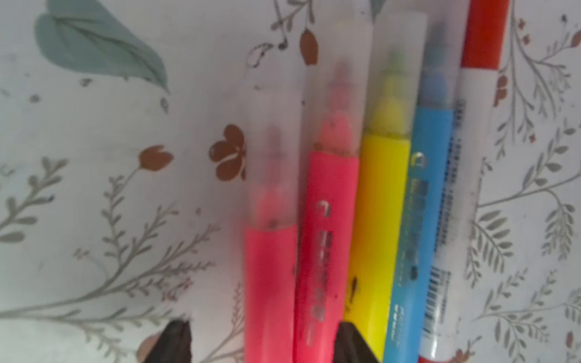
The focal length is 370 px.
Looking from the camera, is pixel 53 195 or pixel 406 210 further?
pixel 406 210

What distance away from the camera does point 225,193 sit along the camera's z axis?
108 mm

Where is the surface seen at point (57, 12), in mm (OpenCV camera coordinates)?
(-54, -37, 77)

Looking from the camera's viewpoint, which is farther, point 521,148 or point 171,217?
point 521,148

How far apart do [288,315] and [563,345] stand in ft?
0.607

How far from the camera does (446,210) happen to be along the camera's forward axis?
5.28 inches

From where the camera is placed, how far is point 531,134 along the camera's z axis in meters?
0.164

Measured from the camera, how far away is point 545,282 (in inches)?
7.77

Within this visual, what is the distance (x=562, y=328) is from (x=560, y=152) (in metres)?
0.094

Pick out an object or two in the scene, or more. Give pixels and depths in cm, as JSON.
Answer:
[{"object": "red cap", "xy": [487, 4], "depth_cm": 11.6}]

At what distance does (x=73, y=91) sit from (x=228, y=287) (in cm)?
7.0

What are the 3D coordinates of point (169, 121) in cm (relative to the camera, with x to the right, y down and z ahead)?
(-3.3, -1.6, 9.5)

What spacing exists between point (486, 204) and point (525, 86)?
0.049 metres

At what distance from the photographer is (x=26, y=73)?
7.8cm

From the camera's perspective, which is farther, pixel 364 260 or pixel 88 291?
pixel 364 260

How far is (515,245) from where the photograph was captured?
0.179 m

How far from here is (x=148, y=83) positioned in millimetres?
90

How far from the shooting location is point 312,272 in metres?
0.117
